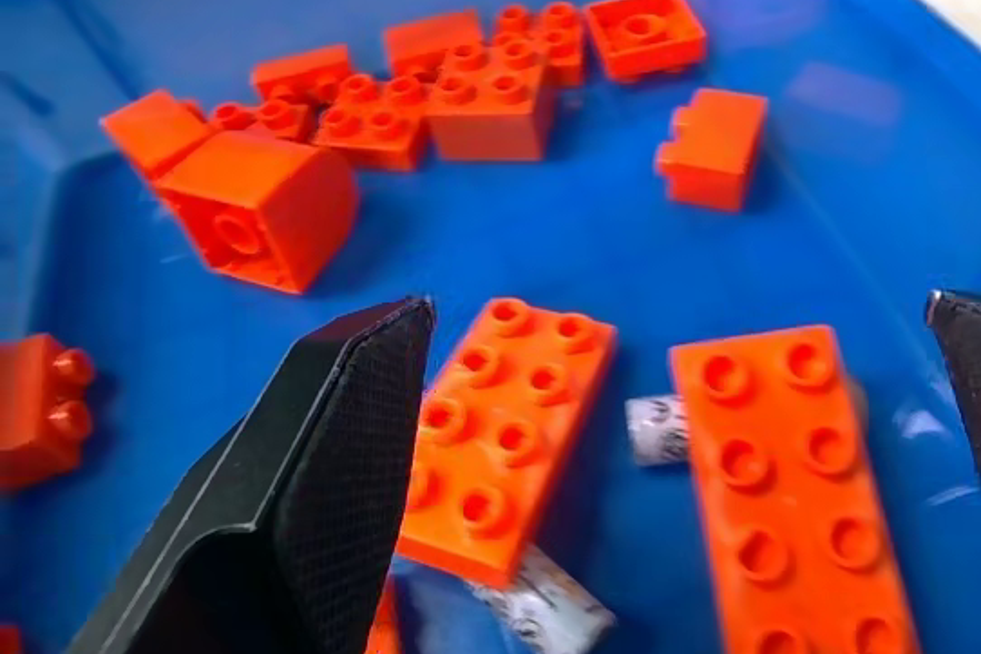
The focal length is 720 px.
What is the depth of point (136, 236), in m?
0.20
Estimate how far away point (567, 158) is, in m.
0.20
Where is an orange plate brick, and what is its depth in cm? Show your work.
Pixel: (809, 591)
Endpoints: (706, 532), (878, 500)
Size in pixels = sqrt((878 - 706)^2 + (532 - 500)^2) = 175 px
Physical size: about 3.1 cm
Depth = focal length * physical size / size in pixels = 720 * 3.1 / 175 = 12.8 cm
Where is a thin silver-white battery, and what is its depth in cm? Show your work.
Pixel: (549, 609)
Endpoints: (516, 634), (571, 576)
Size in pixels = sqrt((571 - 516)^2 + (634 - 576)^2) = 80 px
Physical size: about 1.3 cm
Depth = focal length * physical size / size in pixels = 720 * 1.3 / 80 = 11.7 cm
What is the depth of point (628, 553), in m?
0.14
